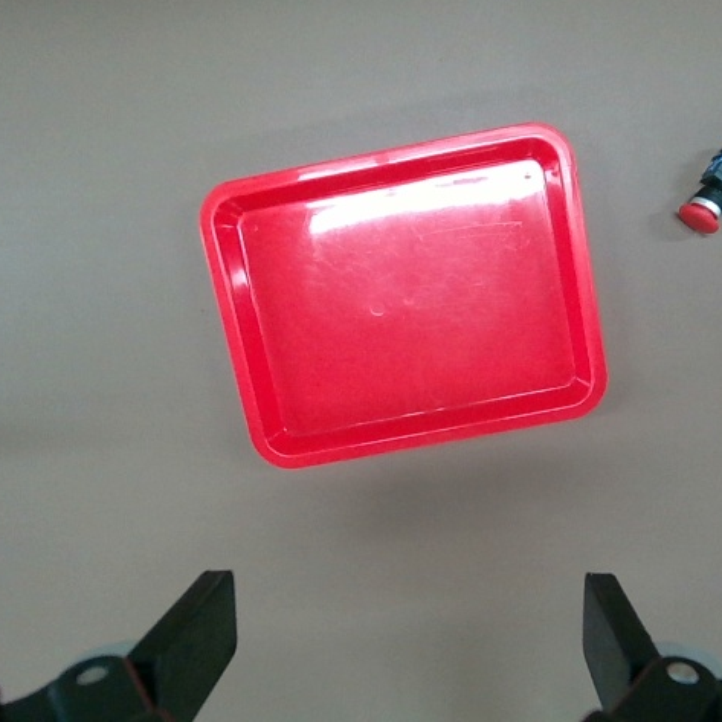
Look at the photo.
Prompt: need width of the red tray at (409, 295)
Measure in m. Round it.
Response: about 0.33 metres

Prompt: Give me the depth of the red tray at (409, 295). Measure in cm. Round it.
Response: about 55 centimetres

